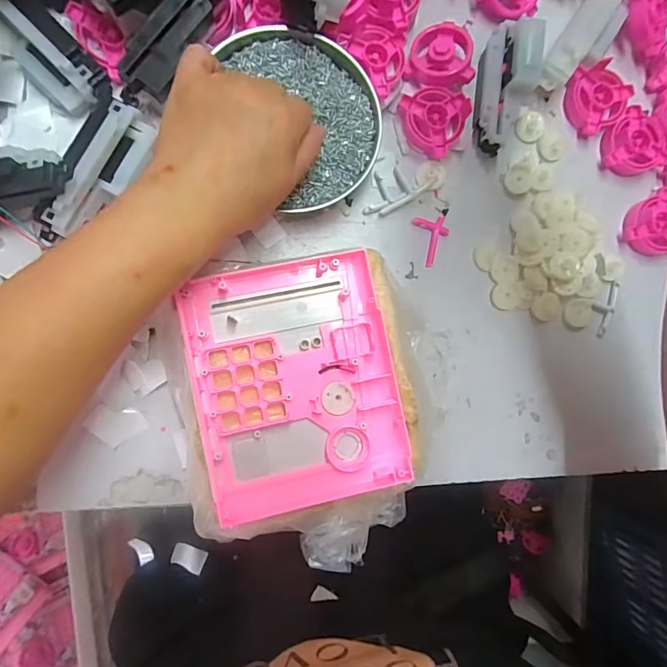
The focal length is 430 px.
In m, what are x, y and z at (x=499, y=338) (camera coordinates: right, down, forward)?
(0.136, 0.004, 0.352)

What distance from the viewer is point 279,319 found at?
0.30 metres

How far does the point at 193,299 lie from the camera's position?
288mm

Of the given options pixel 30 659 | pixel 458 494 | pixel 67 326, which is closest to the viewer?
pixel 67 326

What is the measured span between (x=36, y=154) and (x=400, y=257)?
0.825 feet

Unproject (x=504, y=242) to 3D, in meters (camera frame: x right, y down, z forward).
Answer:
(0.141, -0.075, 0.353)

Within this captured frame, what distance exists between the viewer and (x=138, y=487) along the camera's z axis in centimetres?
31.2

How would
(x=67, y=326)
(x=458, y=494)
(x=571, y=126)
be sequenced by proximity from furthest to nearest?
(x=458, y=494) → (x=571, y=126) → (x=67, y=326)

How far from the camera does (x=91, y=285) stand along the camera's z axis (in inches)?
8.41

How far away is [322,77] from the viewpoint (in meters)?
0.33

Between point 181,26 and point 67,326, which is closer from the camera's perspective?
point 67,326

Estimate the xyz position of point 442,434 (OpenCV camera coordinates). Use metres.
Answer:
(0.087, 0.080, 0.342)

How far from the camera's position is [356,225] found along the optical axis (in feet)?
1.12

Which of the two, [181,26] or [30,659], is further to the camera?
[30,659]

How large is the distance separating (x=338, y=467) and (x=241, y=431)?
71 mm

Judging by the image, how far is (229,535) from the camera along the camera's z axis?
0.935ft

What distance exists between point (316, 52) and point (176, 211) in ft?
0.62

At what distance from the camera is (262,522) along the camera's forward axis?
285 mm

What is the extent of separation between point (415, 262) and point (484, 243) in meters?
0.06

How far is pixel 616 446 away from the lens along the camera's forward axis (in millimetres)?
364

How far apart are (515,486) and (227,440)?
782 millimetres

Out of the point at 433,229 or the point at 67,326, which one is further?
the point at 433,229

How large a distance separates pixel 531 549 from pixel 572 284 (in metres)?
0.82
